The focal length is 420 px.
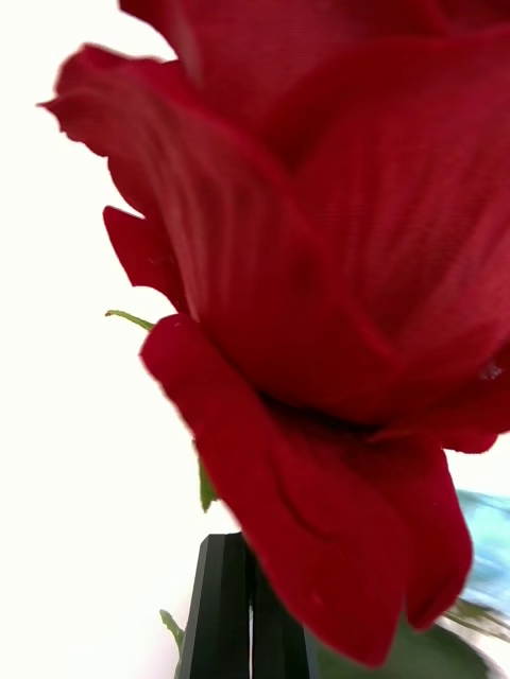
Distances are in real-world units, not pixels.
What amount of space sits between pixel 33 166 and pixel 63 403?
135mm

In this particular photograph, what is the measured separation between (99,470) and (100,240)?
0.429ft

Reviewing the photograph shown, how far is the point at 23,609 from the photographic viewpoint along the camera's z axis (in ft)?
0.697

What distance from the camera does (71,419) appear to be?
228mm

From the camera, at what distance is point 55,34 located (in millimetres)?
244

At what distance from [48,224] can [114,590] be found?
20.7 cm

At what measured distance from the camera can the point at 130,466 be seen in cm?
23.5

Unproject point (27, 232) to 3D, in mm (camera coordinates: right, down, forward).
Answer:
(-125, -59, 229)

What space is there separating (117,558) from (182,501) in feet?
0.148

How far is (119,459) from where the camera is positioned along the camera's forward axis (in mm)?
233

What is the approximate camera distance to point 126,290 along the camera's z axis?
0.796ft

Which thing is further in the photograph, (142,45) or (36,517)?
(142,45)

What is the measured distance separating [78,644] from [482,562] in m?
0.207

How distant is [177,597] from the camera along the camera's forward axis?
23.5 centimetres

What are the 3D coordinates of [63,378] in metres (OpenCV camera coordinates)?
(-0.104, 0.021, 0.228)

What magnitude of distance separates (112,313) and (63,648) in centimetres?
18.0

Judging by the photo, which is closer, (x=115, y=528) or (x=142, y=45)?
(x=115, y=528)

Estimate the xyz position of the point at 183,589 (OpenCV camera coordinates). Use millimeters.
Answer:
(-40, 144, 237)

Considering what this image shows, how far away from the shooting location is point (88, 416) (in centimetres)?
23.0

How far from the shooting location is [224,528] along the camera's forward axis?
247 mm
